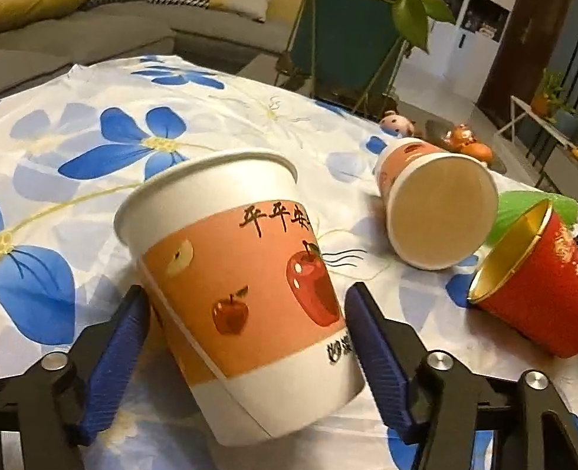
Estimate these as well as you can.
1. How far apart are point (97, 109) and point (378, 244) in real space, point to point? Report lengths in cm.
20.6 cm
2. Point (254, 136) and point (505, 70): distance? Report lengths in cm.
419.5 cm
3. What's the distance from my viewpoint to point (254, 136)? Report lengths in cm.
25.8 cm
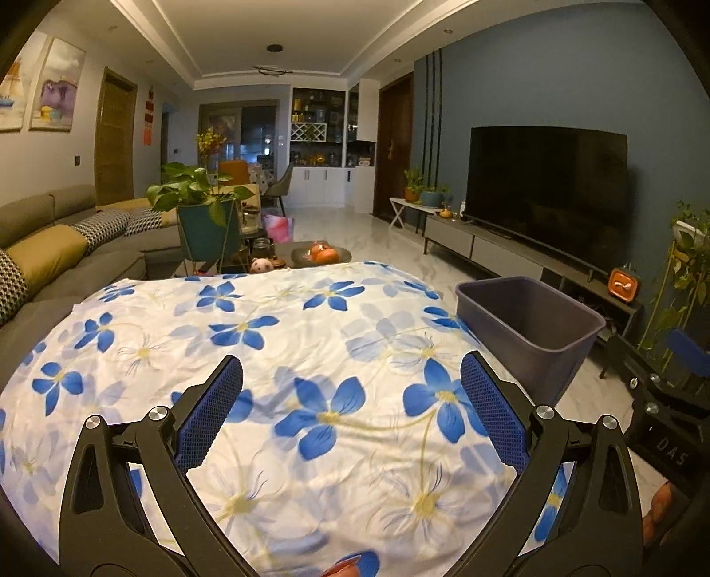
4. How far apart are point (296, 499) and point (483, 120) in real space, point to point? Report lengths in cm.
269.8 cm
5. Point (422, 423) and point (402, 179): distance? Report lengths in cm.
376.0 cm
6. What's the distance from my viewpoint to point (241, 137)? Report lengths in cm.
402.9 cm
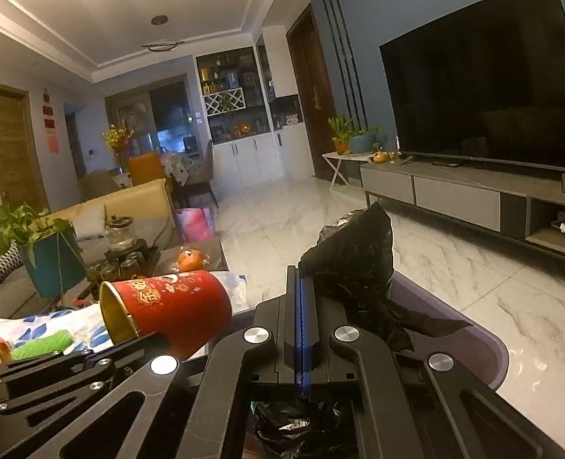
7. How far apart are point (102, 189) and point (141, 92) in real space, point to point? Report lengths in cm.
253.8 cm
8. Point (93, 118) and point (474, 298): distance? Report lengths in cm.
538.8 cm
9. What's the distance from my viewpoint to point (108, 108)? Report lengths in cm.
413.7 cm
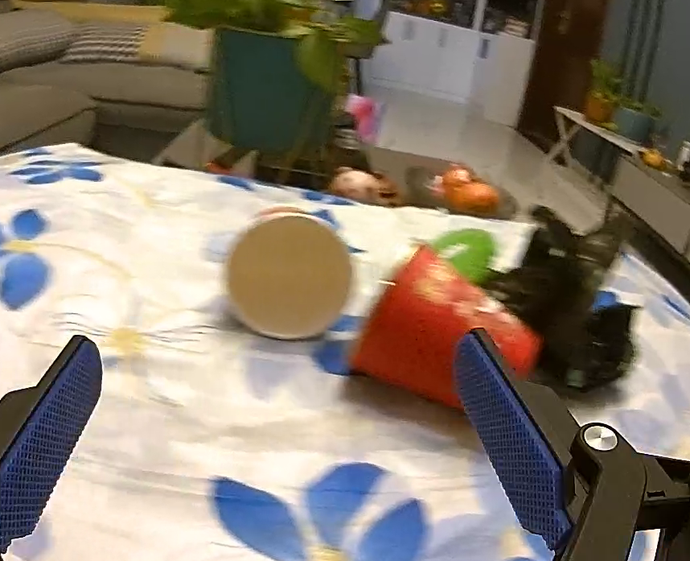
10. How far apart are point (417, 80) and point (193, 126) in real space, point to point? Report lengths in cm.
398.0 cm
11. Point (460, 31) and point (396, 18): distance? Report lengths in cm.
64.3 cm
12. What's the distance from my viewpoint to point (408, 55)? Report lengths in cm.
443.2 cm
